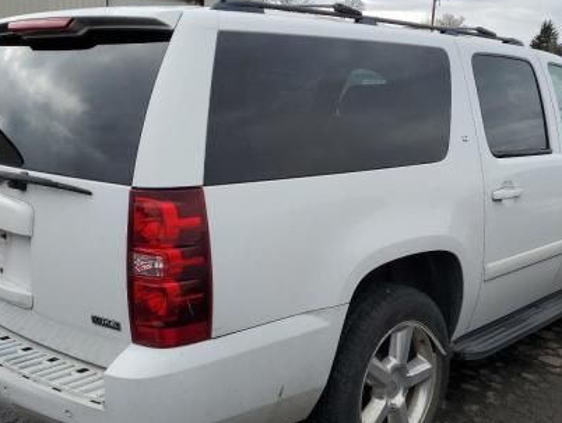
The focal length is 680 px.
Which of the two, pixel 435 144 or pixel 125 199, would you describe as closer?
pixel 125 199

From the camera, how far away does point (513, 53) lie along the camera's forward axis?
3646 mm

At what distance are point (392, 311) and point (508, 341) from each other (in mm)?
1048

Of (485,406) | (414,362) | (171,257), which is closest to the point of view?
(171,257)

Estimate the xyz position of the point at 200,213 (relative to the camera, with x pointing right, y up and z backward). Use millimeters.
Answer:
(-240, -7, -2054)

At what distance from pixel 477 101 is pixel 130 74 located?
173 centimetres

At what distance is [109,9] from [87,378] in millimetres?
1289

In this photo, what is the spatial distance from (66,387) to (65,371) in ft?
0.34

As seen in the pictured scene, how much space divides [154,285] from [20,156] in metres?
0.80

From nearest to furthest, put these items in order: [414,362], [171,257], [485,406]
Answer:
[171,257], [414,362], [485,406]

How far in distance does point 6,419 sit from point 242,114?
209 cm

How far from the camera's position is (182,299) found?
2.04 meters

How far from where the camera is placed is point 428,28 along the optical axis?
3282mm

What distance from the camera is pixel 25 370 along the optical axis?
231 cm

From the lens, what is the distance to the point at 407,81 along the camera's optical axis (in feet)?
9.50

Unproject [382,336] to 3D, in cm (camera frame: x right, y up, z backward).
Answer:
(40, -49, -264)

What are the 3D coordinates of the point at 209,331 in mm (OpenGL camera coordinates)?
(-222, -370, -2108)

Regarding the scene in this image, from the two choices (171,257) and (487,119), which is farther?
(487,119)

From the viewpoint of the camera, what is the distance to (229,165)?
214 cm

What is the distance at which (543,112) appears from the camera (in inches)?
148

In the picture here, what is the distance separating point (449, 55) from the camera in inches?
123

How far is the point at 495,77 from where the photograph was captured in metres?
3.45

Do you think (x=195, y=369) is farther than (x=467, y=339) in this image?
No
